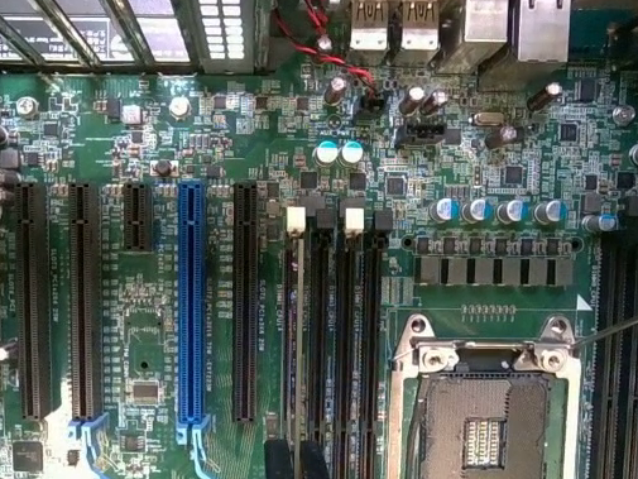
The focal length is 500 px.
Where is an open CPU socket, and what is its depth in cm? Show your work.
Pixel: (483, 431)
Edge pixels: (388, 422), (577, 428)
Size in the image = sqrt((577 - 388)**2 + (428 - 422)**2) = 189 px
Real size ~ 7.6 cm
Depth = focal length * real size / size in the image = 500 * 7.6 / 189 = 20.1 cm
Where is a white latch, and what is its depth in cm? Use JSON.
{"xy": [294, 220], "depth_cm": 17.4}
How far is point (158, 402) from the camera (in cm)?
19.7
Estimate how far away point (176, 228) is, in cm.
19.2
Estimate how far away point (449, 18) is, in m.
0.170
